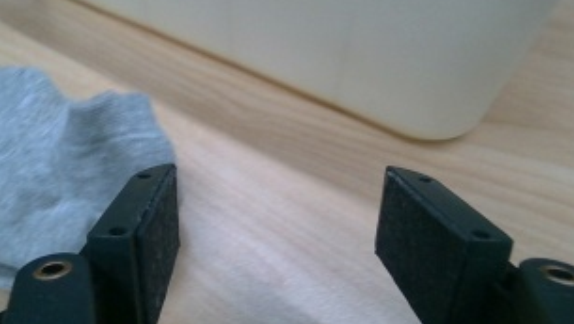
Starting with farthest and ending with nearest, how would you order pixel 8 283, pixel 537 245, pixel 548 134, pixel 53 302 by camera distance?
1. pixel 548 134
2. pixel 537 245
3. pixel 8 283
4. pixel 53 302

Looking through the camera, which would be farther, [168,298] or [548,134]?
[548,134]

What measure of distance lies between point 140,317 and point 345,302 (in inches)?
2.93

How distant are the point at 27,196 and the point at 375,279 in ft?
0.39

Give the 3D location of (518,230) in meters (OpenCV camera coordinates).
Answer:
(0.083, 0.025, 0.155)

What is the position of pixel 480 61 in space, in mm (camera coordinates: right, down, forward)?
(65, -34, 147)

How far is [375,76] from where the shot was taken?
166 mm

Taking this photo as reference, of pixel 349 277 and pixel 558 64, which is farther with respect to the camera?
pixel 558 64

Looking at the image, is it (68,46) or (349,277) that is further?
(68,46)

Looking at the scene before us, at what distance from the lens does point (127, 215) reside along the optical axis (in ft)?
0.25

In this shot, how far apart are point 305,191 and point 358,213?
0.070 feet

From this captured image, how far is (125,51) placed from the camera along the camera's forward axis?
21.5cm

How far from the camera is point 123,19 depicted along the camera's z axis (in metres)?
0.24

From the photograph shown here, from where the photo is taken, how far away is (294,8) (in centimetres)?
16.5

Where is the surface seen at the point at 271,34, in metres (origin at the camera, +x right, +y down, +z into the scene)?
(-0.007, -0.055, 0.180)

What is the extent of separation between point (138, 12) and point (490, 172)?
188mm

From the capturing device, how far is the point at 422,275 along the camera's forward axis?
8.6 cm

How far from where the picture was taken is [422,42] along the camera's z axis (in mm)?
147

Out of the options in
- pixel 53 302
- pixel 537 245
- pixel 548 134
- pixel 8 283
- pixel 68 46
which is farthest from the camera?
pixel 68 46

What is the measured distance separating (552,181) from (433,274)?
0.391 ft

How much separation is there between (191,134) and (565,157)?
158 millimetres

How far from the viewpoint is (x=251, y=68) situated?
200 mm

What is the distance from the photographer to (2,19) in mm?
229
